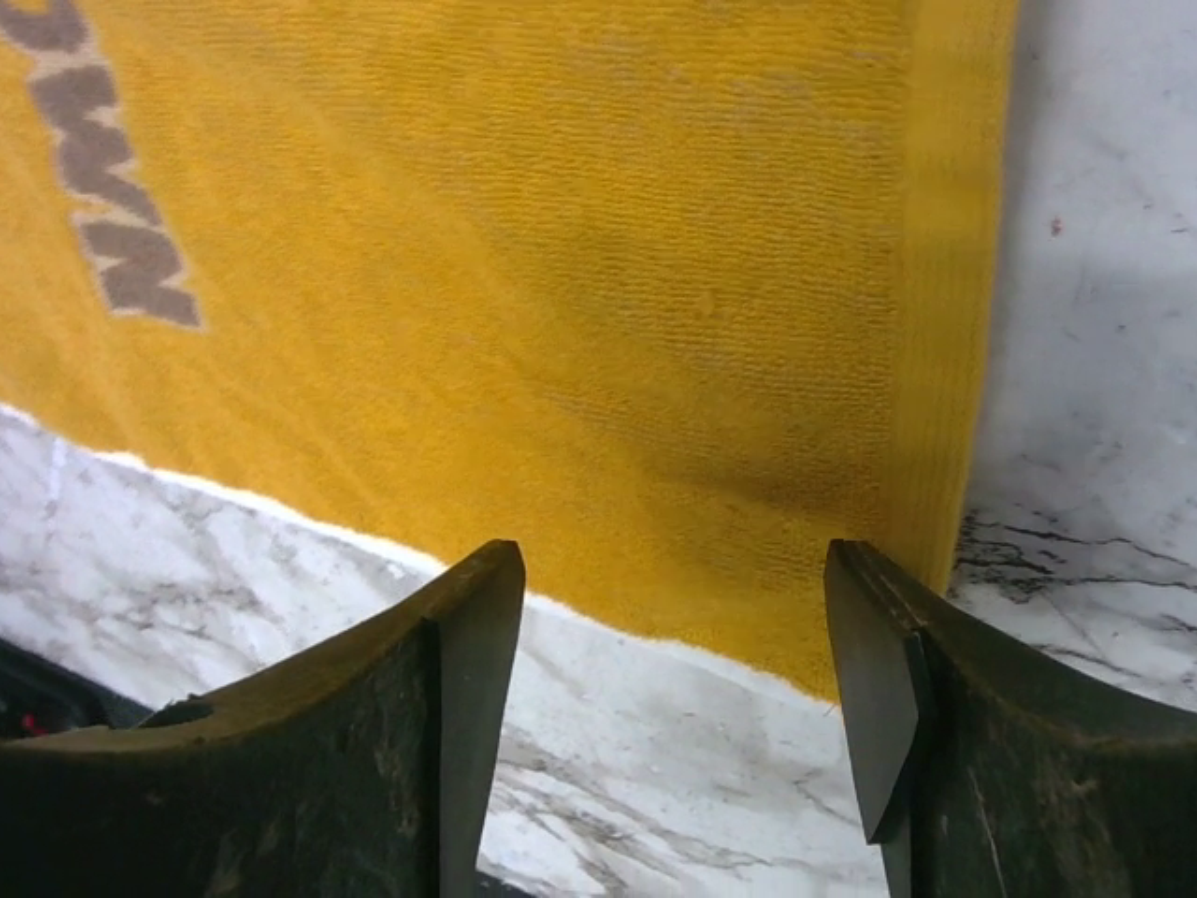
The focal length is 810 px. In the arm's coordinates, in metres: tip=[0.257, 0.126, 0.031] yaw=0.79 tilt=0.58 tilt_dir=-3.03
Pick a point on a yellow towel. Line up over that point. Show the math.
Yellow towel: at (477, 270)
Spot straight below the gripper: (722, 500)
Error right in the image ≈ -0.054 m
Error up in the image ≈ 0.041 m
Image right, in the arm's axes = (cos(yaw), sin(yaw)) = (cos(0.79), sin(0.79)) = (0.704, 0.710)
Image up, in the arm's axes = (-sin(yaw), cos(yaw)) = (-0.710, 0.704)
Move = error right · image right + error up · image up = -0.054 · (0.704, 0.710) + 0.041 · (-0.710, 0.704) = (-0.067, -0.009) m
Target = tip + move = (0.257, 0.126) + (-0.067, -0.009) = (0.190, 0.117) m
Distance to move = √((-0.067)² + (-0.009)²) = 0.068 m
Lined up before the move (within 0.02 m)? 0.068 ≥ 0.02, so no
